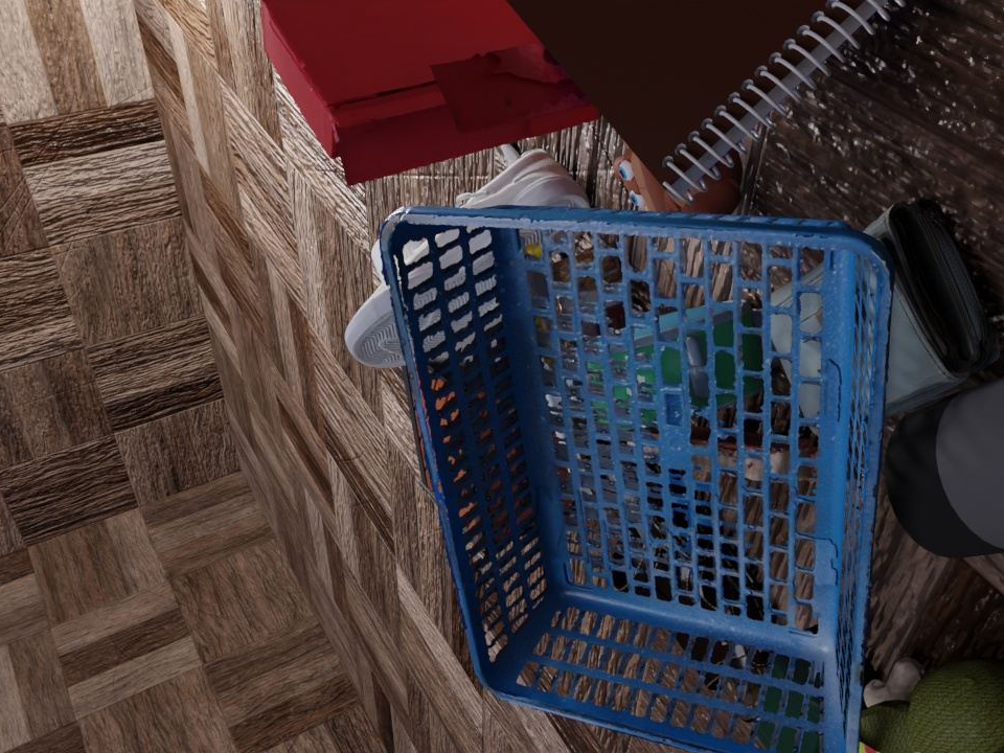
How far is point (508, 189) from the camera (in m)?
0.778
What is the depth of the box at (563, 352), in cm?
77.2
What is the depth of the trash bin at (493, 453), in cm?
91.7
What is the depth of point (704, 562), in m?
0.758
